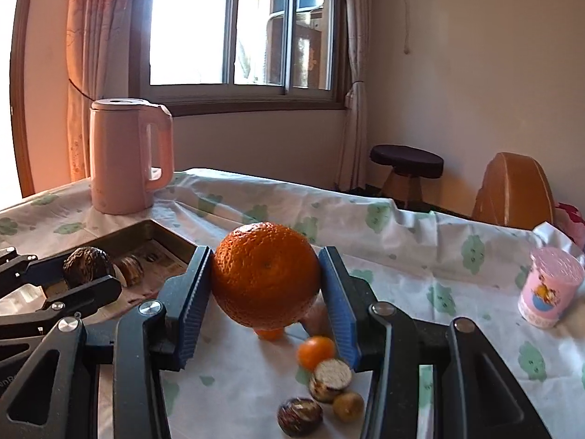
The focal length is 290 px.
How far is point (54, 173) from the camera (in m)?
0.95
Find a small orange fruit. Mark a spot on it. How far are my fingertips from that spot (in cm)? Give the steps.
Where the fingertips would meet: pixel (266, 257), depth ~ 12.9 cm
Small orange fruit: pixel (264, 267), depth ~ 10.0 cm
Forward = object depth - fingertip depth = 10.0 - 12.9 = -2.9 cm
Right of the fingertips ~ -0.1 cm
Down from the fingertips ~ -0.5 cm
Straight-line distance = sqrt(forward**2 + right**2 + down**2) = sqrt((-2.9)**2 + (-0.1)**2 + (-0.5)**2) = 2.9 cm
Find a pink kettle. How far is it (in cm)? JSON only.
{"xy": [122, 183], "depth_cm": 49.7}
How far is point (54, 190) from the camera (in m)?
0.52
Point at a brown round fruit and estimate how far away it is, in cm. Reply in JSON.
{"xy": [349, 403], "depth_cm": 16.6}
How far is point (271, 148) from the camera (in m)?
1.85
